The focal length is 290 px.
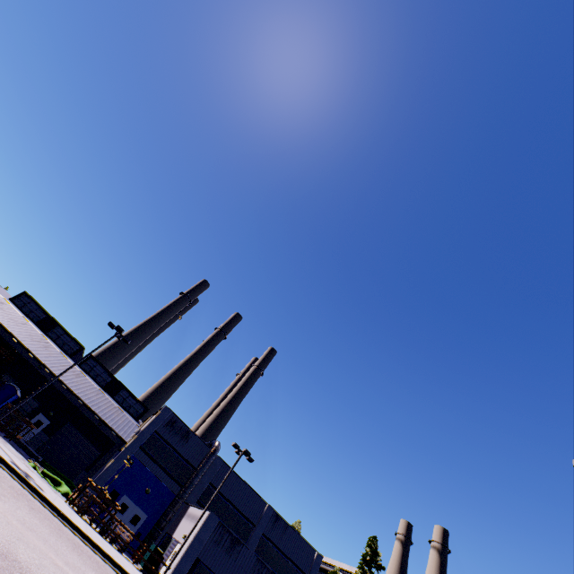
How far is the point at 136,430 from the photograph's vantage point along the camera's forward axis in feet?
114

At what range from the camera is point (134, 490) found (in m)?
27.1

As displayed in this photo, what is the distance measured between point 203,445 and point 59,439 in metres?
15.7

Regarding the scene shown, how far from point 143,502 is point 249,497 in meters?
11.0

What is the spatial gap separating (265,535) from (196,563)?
12.6 meters

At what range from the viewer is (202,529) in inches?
862

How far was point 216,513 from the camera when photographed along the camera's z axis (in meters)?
29.7

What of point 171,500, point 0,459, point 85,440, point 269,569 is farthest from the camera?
point 85,440

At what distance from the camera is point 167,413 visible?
31234 millimetres

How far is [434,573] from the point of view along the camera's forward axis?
46438 millimetres

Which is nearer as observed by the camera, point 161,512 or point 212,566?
point 212,566

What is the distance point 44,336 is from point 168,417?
60.9 ft

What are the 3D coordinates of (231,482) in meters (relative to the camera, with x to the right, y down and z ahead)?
(-6.07, 21.48, 31.61)

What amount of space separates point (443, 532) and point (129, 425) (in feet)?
184

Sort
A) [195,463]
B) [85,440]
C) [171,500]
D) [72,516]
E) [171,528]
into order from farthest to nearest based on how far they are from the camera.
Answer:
[85,440]
[195,463]
[171,500]
[171,528]
[72,516]

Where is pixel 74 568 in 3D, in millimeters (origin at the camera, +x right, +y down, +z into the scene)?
(-7858, 10417, 10633)

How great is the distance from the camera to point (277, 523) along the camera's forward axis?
32.1m

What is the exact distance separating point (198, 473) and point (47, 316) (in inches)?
1138

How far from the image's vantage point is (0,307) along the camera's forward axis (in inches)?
1240

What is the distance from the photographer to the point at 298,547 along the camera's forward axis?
1262 inches

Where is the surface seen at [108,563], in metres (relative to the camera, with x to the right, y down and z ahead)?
(-9.58, 14.88, 15.44)

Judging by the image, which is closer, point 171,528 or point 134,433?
point 171,528

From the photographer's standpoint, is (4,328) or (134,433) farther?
(134,433)
